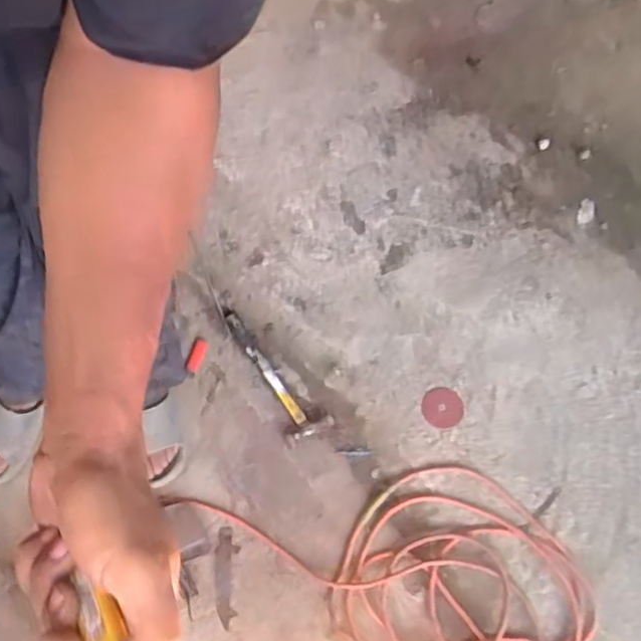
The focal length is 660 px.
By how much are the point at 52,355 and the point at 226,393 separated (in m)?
0.940

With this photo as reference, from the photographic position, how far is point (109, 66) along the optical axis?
34.0cm

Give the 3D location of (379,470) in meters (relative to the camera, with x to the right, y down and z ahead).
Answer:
(0.096, 0.283, 1.243)

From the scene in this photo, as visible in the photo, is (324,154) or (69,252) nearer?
(69,252)

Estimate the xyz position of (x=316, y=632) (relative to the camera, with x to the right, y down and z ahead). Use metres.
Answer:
(-0.011, 0.536, 1.103)

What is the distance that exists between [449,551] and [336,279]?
1.778 feet

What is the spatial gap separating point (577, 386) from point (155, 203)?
1122mm

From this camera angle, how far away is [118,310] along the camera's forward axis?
0.318 metres

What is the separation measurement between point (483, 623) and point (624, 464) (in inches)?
14.82

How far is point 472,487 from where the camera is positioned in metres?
1.234

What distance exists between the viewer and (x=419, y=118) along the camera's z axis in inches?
56.48

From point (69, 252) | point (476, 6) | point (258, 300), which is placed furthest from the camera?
point (476, 6)

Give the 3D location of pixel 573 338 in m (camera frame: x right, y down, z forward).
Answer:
(0.428, 0.045, 1.314)

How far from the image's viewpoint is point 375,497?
1.208m

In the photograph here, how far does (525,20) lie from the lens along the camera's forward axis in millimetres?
1497

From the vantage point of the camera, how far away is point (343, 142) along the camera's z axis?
1422 mm

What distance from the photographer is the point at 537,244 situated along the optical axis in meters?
1.401

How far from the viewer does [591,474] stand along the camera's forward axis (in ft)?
4.164

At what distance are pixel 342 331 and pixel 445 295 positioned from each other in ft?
0.674

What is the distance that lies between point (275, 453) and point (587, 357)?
584mm

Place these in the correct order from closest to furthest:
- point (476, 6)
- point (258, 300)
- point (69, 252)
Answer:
point (69, 252)
point (258, 300)
point (476, 6)

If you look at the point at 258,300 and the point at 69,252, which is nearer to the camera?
the point at 69,252
